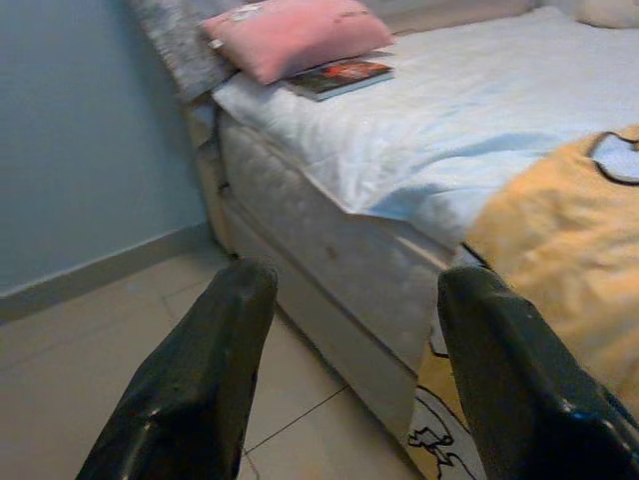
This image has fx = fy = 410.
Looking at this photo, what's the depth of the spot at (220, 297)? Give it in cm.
7.8 centimetres.
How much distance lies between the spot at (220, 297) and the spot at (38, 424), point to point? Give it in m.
1.116 metres.
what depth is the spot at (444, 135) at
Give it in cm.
58.3 centimetres.
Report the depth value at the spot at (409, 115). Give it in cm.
66.1 centimetres.
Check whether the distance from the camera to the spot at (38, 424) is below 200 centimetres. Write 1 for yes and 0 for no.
1
